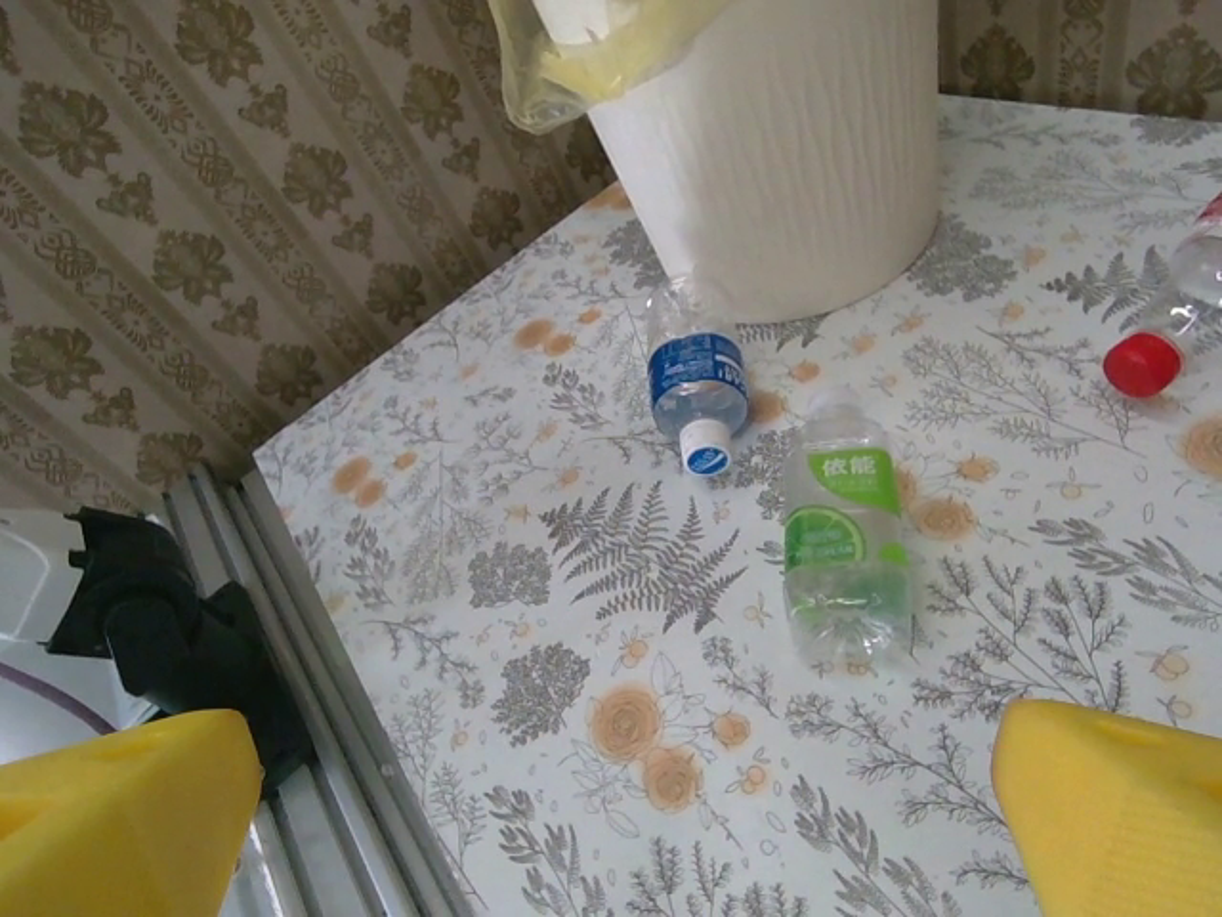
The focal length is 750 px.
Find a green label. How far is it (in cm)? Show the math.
Location: (860, 476)
Edge pixels: (820, 482), (896, 482)
Apparent size = 896 - 820 = 76 px
True size ≈ 3.8 cm
Distance = focal length * true size / apparent size = 750 * 3.8 / 76 = 37.5 cm
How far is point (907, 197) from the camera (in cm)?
50.7
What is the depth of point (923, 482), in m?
0.42
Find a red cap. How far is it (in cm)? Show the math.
Location: (1142, 363)
Edge pixels: (1120, 342), (1165, 387)
Apparent size = sqrt((1165 - 1120)^2 + (387 - 342)^2) = 64 px
True size ≈ 3.1 cm
Distance = focal length * true size / apparent size = 750 * 3.1 / 64 = 36.3 cm
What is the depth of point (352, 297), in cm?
77.9
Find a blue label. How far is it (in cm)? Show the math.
Location: (697, 358)
Edge pixels: (649, 371), (742, 365)
Apparent size = sqrt((742 - 649)^2 + (371 - 365)^2) = 93 px
True size ≈ 6.0 cm
Distance = focal length * true size / apparent size = 750 * 6.0 / 93 = 48.4 cm
